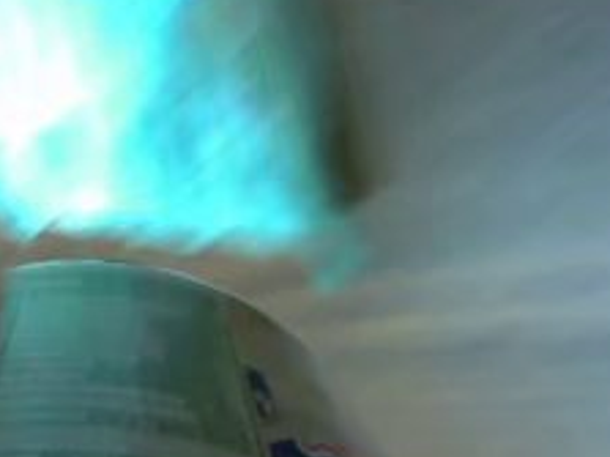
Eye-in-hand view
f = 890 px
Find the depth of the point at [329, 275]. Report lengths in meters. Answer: 0.195 meters
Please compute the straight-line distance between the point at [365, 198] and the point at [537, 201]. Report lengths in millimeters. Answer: 30 millimeters
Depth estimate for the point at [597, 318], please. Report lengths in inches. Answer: 7.2 inches
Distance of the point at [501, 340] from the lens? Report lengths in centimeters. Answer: 19.2 centimeters
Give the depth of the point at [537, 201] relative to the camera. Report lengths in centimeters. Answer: 17.1 centimeters
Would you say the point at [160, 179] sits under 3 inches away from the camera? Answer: no
